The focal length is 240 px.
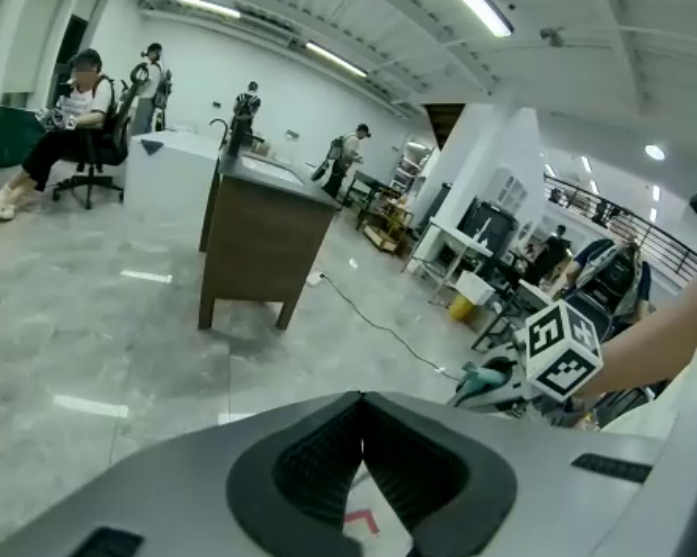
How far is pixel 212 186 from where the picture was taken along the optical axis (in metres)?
1.32

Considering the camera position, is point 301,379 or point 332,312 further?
point 332,312

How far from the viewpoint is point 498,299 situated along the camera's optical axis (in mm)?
2571

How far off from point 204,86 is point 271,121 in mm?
1542

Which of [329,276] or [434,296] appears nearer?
[329,276]

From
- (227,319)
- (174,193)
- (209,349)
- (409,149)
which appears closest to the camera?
(209,349)

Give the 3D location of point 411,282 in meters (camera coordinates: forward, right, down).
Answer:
(2.818, 0.761, 0.048)

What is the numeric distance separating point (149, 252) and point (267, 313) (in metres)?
0.87

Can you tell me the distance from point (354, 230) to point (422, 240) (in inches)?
44.12

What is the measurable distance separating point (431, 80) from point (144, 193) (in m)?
4.63

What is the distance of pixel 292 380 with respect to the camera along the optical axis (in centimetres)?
102.9

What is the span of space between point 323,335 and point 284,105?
196.94 inches

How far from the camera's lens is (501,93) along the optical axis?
2.38 meters

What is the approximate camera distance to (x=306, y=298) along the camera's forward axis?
162.4 centimetres

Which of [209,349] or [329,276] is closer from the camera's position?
[209,349]

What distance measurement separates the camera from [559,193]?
4.37m

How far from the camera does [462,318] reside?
8.114ft

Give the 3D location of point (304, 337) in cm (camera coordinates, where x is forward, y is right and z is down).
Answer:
(130.3, -24.7, 33.0)

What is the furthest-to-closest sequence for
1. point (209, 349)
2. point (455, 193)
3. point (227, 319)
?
point (455, 193)
point (227, 319)
point (209, 349)

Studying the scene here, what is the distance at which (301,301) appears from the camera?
1.57 m

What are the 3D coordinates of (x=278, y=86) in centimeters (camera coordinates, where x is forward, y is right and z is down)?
(394.0, -146.1, -388.8)

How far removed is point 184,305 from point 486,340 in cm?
260.6

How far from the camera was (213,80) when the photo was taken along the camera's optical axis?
343.8 cm
